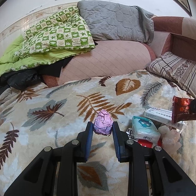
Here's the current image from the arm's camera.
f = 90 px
Of the two, the leaf-patterned blanket seen at 43,120 and the blue tissue pack seen at 144,128, which one is farther back? Answer: The leaf-patterned blanket.
Depth estimate for the crumpled pink foil ball seen at 103,125, please. Answer: Approx. 107 millimeters.
Along the viewing direction, how far away is the white medicine box seen at 157,116? Answer: Approx. 180 millimeters.
What's the camera depth reading for the crumpled plastic bag seen at 171,138? Answer: Approx. 122 millimeters.
